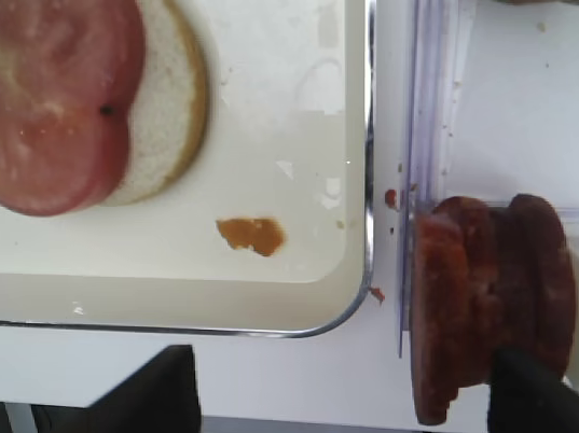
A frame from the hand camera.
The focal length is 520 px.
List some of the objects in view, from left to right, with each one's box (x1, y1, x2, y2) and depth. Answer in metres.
- round bread slice: [104, 0, 208, 206], 0.176 m
- brown sauce blob: [217, 219, 286, 257], 0.203 m
- round bread slice: [410, 214, 470, 425], 0.134 m
- round bread slice: [433, 197, 502, 388], 0.152 m
- round bread slice: [508, 194, 577, 378], 0.144 m

